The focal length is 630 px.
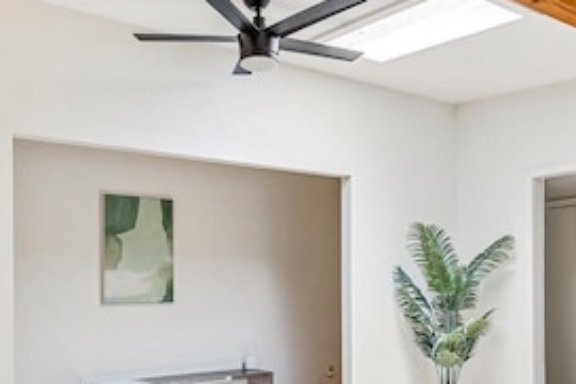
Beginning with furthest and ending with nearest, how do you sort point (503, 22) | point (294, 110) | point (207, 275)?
point (207, 275)
point (294, 110)
point (503, 22)

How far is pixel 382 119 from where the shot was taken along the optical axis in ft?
18.6

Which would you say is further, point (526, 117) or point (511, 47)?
point (526, 117)

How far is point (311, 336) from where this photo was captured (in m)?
6.67

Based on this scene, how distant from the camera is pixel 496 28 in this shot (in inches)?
168

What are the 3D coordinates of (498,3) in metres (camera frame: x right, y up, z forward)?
(1.18, 1.02, 3.62)

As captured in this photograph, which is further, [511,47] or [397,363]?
[397,363]

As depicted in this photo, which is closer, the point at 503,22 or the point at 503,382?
the point at 503,22

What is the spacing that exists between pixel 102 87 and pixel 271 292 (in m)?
3.00

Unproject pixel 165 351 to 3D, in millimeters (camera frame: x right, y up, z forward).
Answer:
(-1123, -1488, 5707)

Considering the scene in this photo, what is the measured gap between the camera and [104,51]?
422 cm

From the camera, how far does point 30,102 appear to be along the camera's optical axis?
391cm

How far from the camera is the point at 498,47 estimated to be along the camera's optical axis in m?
4.58

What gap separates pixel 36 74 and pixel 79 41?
1.17ft

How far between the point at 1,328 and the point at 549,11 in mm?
3499

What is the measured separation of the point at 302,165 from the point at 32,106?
6.76ft

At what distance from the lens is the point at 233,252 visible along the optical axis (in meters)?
6.27

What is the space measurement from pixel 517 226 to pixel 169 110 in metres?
3.15

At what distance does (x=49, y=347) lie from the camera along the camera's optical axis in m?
5.16

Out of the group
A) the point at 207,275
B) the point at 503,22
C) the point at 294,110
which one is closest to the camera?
the point at 503,22

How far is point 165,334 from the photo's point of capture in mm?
5733

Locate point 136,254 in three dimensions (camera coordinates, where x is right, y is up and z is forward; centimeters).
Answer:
(-135, -58, 568)

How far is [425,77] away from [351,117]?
0.69 m
